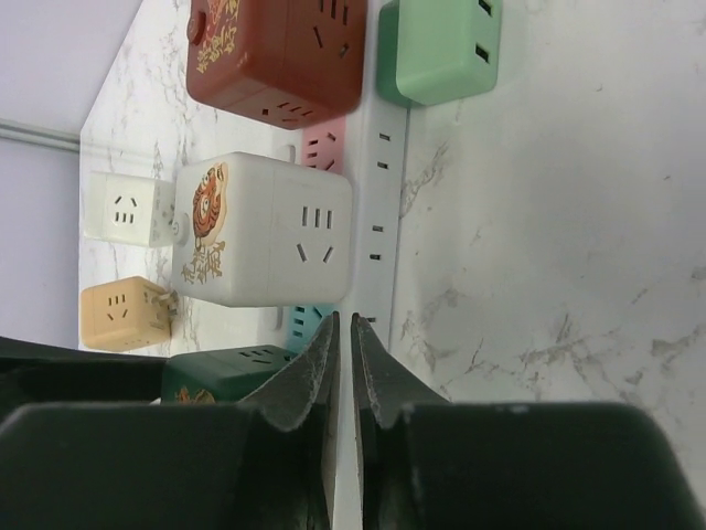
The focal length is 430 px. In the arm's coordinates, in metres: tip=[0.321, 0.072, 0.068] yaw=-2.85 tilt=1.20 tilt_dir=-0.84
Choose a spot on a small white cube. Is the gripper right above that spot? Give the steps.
Small white cube: pixel (127, 210)
Where the gripper would land: (444, 325)
Error right in the picture: about -0.279 m
Error up in the picture: about 0.099 m
Picture right, in the arm's axes = (cos(yaw), sin(yaw)) = (cos(-2.85), sin(-2.85)) = (-0.958, -0.287)
Picture up, in the arm's axes = (-sin(yaw), cos(yaw)) = (0.287, -0.958)
Move = error right * picture right + error up * picture up = -0.279 * (-0.958, -0.287) + 0.099 * (0.287, -0.958) = (0.296, -0.015) m
Target = tip + move = (0.321, 0.072) + (0.296, -0.015) = (0.617, 0.057) m
Distance to move = sqrt(0.296^2 + (-0.015)^2) = 0.296 m
Lined up (within 0.02 m)? 0.296 >= 0.02, so no
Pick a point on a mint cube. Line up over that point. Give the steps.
Mint cube: pixel (441, 44)
Where the gripper would land: (444, 325)
Error right in the picture: about 0.027 m
Error up in the picture: about 0.105 m
Picture right, in the arm's axes = (cos(yaw), sin(yaw)) = (cos(-2.85), sin(-2.85)) = (-0.958, -0.287)
Picture up, in the arm's axes = (-sin(yaw), cos(yaw)) = (0.287, -0.958)
Move = error right * picture right + error up * picture up = 0.027 * (-0.958, -0.287) + 0.105 * (0.287, -0.958) = (0.004, -0.108) m
Target = tip + move = (0.321, 0.072) + (0.004, -0.108) = (0.325, -0.036) m
Distance to move = sqrt(0.004^2 + (-0.108)^2) = 0.108 m
Lined up before moving (within 0.02 m)? 0.108 >= 0.02, so no
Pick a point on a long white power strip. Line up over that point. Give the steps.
Long white power strip: pixel (387, 188)
Where the gripper would land: (444, 325)
Error right in the picture: about -0.018 m
Error up in the picture: about 0.063 m
Picture right, in the arm's axes = (cos(yaw), sin(yaw)) = (cos(-2.85), sin(-2.85)) = (-0.958, -0.287)
Picture up, in the arm's axes = (-sin(yaw), cos(yaw)) = (0.287, -0.958)
Move = error right * picture right + error up * picture up = -0.018 * (-0.958, -0.287) + 0.063 * (0.287, -0.958) = (0.035, -0.055) m
Target = tip + move = (0.321, 0.072) + (0.035, -0.055) = (0.356, 0.017) m
Distance to move = sqrt(0.035^2 + (-0.055)^2) = 0.065 m
Lined up before moving (within 0.02 m)? 0.065 >= 0.02, so no
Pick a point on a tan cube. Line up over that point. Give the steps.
Tan cube: pixel (127, 315)
Where the gripper would land: (444, 325)
Error right in the picture: about -0.302 m
Error up in the picture: about 0.011 m
Picture right, in the arm's axes = (cos(yaw), sin(yaw)) = (cos(-2.85), sin(-2.85)) = (-0.958, -0.287)
Picture up, in the arm's axes = (-sin(yaw), cos(yaw)) = (0.287, -0.958)
Move = error right * picture right + error up * picture up = -0.302 * (-0.958, -0.287) + 0.011 * (0.287, -0.958) = (0.292, 0.076) m
Target = tip + move = (0.321, 0.072) + (0.292, 0.076) = (0.613, 0.148) m
Distance to move = sqrt(0.292^2 + 0.076^2) = 0.302 m
Lined up before moving (within 0.02 m)? 0.302 >= 0.02, so no
